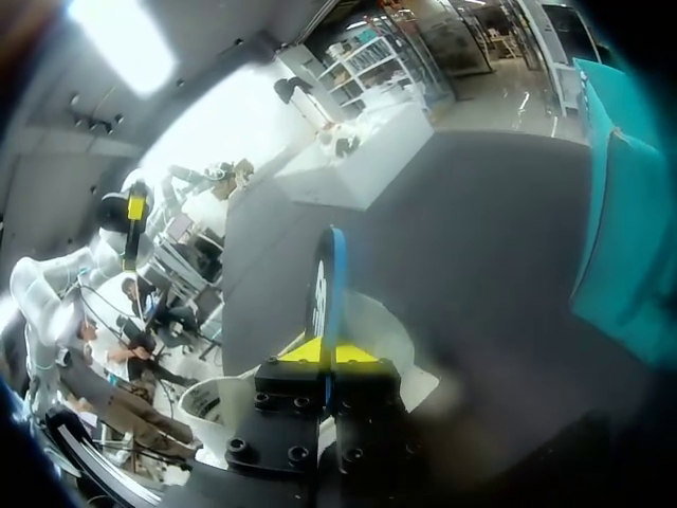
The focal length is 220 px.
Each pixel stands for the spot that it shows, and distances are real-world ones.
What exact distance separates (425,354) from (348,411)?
144 mm

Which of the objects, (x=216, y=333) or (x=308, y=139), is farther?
(x=308, y=139)

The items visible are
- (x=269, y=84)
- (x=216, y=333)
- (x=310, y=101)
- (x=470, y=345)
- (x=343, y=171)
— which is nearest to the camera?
(x=470, y=345)

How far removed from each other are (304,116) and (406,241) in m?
4.927

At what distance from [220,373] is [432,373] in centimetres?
209.3

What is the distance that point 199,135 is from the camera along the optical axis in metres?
3.329

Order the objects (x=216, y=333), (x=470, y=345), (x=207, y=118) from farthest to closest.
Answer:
1. (x=207, y=118)
2. (x=216, y=333)
3. (x=470, y=345)

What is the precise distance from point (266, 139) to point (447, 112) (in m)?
3.402

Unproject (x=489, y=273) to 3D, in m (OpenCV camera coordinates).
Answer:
(0.156, 0.017, 0.181)

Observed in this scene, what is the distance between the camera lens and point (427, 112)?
242.2cm

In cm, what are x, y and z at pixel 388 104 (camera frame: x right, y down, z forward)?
(60.9, -161.9, 192.0)

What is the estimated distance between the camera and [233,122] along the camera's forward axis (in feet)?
11.607

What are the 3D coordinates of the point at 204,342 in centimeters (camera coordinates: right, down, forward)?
(-149.1, 101.0, 218.4)

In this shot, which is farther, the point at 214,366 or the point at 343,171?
the point at 214,366

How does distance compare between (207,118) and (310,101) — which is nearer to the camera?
(207,118)

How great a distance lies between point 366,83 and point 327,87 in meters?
1.355

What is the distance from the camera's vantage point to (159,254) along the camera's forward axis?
1.604m

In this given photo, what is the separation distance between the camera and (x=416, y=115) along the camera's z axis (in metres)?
0.401

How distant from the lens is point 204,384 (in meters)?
0.113

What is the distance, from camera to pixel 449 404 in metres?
0.132

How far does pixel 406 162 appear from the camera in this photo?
41.6 cm

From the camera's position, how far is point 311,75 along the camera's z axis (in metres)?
3.759

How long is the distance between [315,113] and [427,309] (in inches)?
202.16
